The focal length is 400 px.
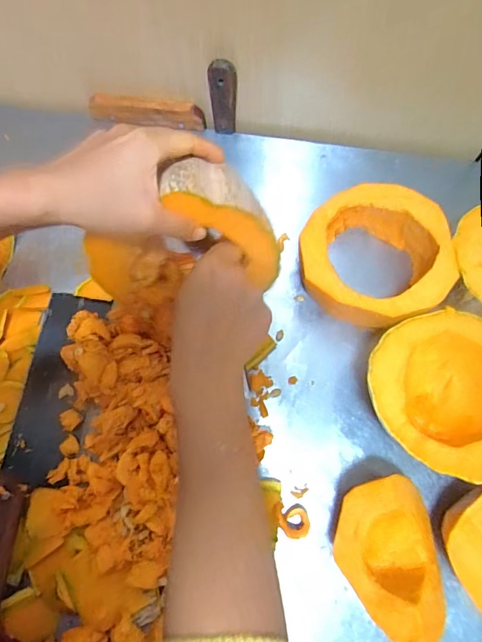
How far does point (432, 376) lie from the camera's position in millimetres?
401

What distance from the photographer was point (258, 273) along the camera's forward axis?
370 millimetres

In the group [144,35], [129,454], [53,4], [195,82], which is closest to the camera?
[129,454]

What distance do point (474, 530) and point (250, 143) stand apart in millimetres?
484

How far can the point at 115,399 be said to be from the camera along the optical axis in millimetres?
380

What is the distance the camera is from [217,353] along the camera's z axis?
29.3 centimetres

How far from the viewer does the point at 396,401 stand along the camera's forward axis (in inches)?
13.52

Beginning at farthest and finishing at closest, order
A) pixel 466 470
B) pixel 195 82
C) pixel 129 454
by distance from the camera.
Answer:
pixel 195 82, pixel 129 454, pixel 466 470

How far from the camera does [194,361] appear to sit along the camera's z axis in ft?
0.955

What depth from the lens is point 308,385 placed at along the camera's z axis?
1.376ft

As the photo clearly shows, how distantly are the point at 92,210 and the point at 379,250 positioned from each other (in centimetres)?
33.4

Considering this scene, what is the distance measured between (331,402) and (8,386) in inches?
12.80

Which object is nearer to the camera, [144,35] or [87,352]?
[87,352]

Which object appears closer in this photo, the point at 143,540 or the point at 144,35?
the point at 143,540

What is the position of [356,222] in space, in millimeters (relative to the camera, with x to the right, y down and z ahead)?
(133, -114, 467)

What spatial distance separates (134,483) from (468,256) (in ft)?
1.284

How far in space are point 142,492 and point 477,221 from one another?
0.422m

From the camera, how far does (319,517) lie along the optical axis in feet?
1.241

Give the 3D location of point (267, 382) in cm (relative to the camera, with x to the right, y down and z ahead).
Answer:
(2.8, 6.4, 42.0)

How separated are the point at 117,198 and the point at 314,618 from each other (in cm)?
39.3

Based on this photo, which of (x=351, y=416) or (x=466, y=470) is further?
(x=351, y=416)

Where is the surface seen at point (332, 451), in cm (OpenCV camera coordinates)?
(9.1, 12.9, 40.0)

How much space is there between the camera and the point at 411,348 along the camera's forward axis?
365 millimetres
